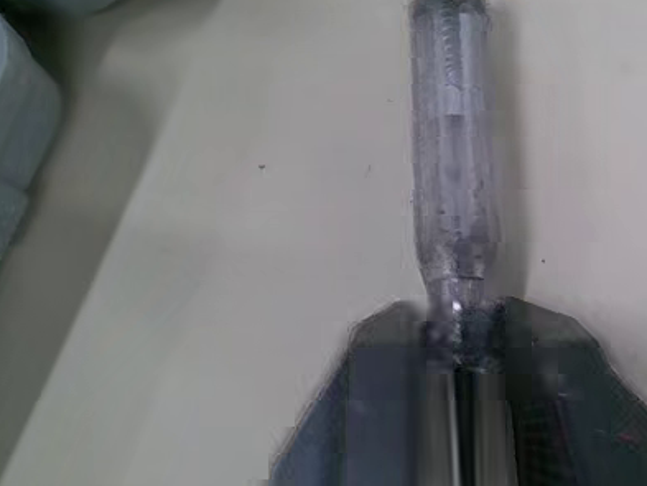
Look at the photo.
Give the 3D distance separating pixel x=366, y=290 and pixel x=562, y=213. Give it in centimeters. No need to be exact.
3 centimeters
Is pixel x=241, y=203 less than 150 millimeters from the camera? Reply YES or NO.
YES
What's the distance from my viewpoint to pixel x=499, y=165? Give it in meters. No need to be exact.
0.11 meters
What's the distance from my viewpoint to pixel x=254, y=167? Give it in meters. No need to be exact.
0.12 meters
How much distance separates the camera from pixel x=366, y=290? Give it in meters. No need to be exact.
0.11 meters
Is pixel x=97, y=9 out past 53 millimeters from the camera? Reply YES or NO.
YES
